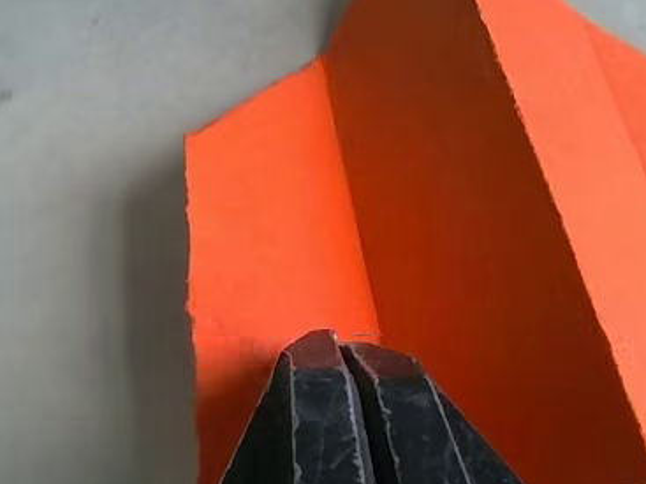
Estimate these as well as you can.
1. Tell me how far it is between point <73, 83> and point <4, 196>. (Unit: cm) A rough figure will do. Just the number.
3
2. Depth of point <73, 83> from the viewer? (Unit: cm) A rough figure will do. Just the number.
16
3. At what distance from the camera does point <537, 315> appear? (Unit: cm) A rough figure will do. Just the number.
10
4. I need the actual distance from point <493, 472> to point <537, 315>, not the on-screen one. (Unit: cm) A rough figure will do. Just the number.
4
